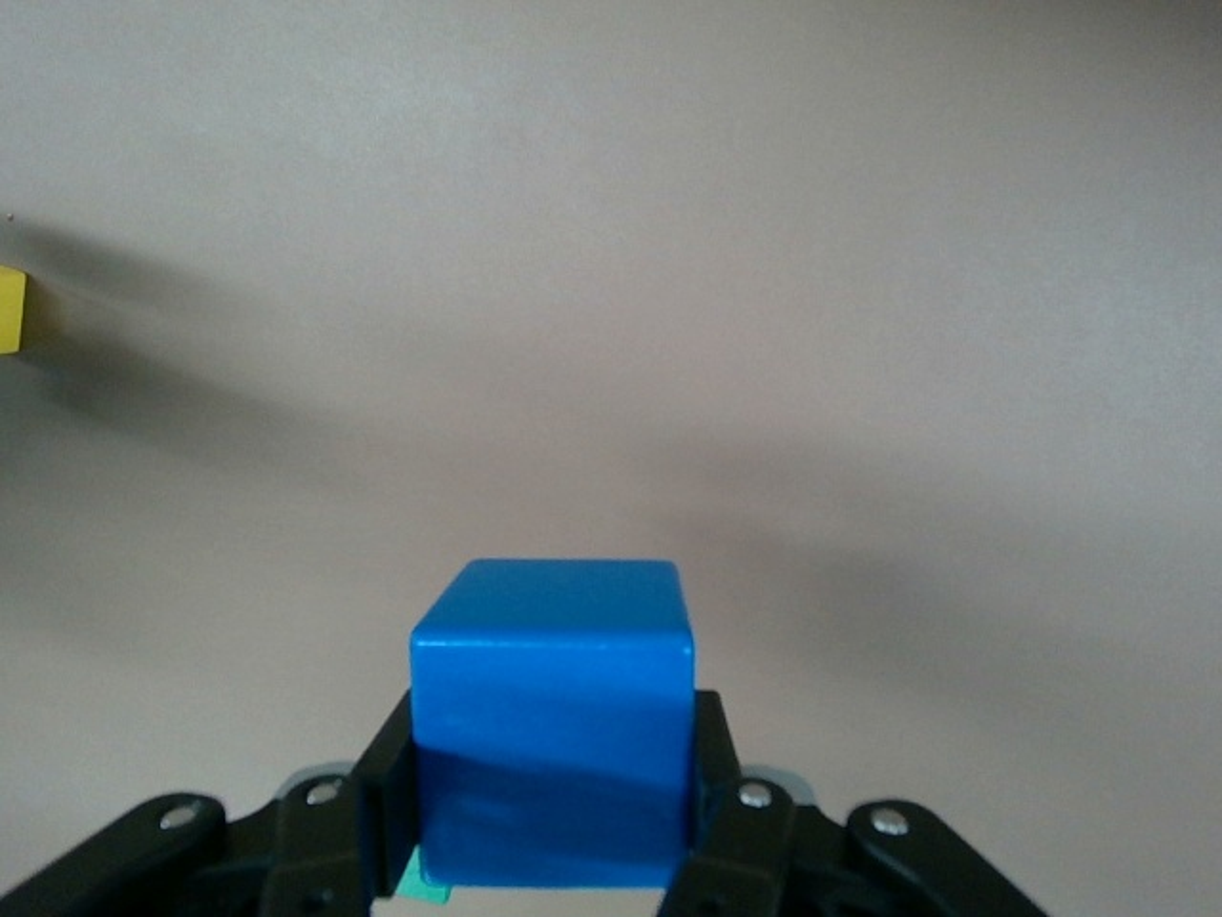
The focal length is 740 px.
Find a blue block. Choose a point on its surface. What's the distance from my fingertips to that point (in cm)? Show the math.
Where the fingertips would meet: pixel (567, 730), depth ≈ 16.4 cm
Blue block: pixel (554, 667), depth ≈ 13.0 cm
Forward = object depth − fingertip depth = 13.0 − 16.4 = -3.4 cm
Right of the fingertips ≈ 0.0 cm
Down from the fingertips ≈ -2.3 cm
Distance = √(forward² + right² + down²) = √((-3.4)² + 0.0² + (-2.3)²) = 4.1 cm
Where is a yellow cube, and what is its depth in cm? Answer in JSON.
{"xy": [10, 277], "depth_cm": 42.4}
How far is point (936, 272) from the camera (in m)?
0.403
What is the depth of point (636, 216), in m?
0.406
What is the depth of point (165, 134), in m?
0.410
